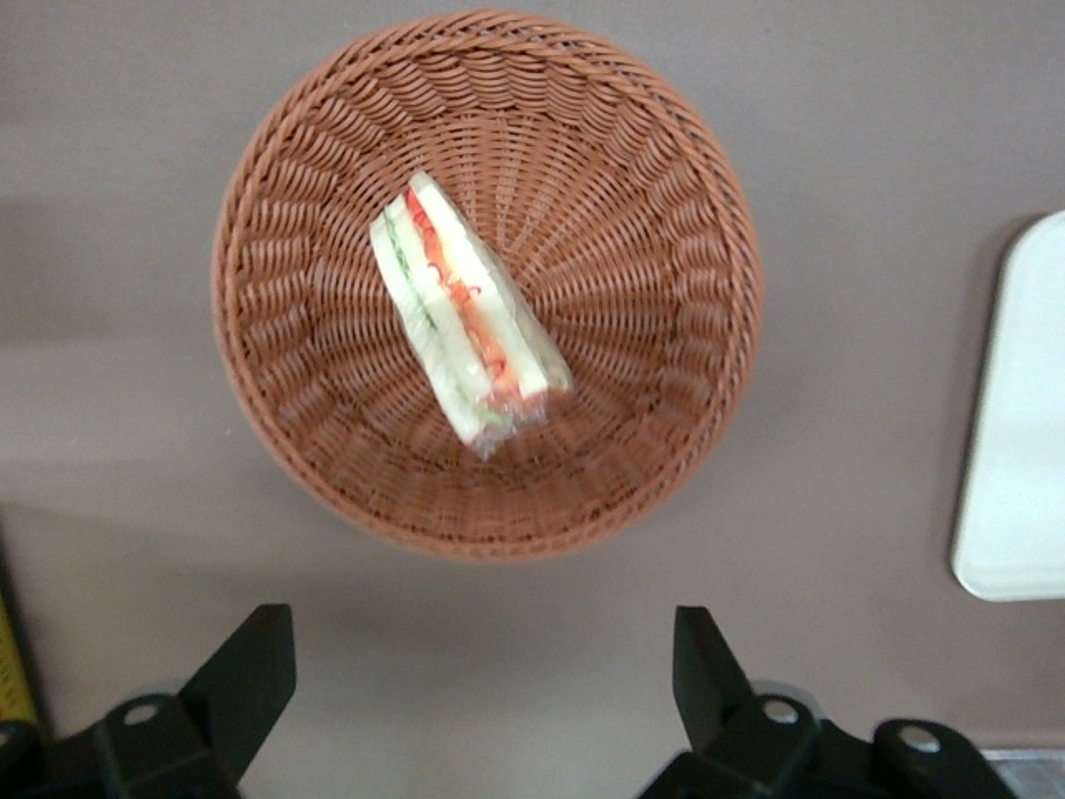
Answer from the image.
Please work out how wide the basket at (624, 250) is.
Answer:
11.3 in
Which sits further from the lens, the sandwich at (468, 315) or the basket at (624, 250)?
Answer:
The basket
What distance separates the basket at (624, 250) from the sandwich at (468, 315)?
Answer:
4.8 in
